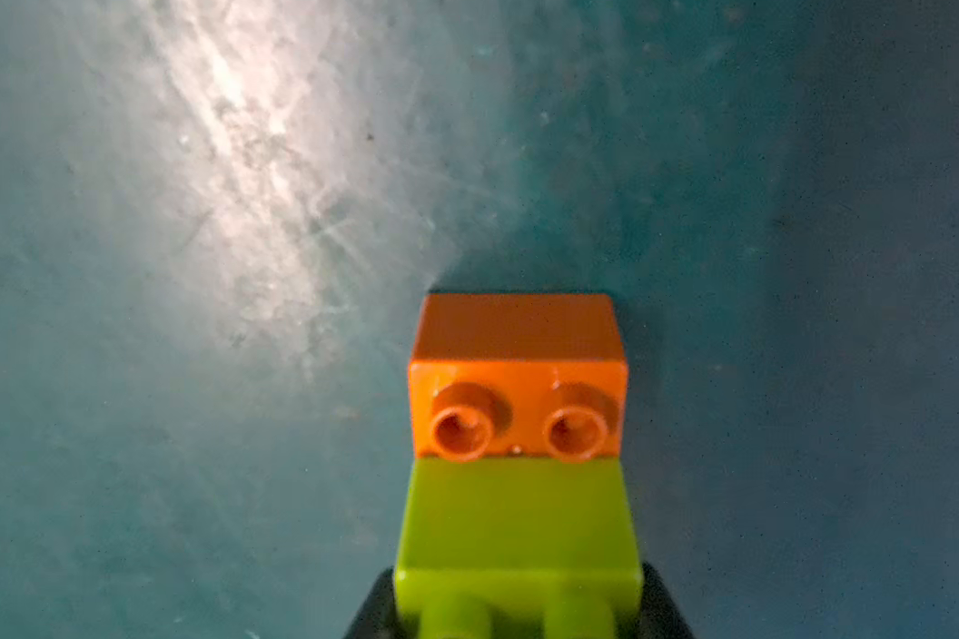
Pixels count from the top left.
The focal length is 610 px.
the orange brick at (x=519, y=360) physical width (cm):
3.0
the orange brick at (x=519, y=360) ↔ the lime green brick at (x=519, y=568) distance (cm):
2.5
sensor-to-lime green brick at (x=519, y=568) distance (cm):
7.5
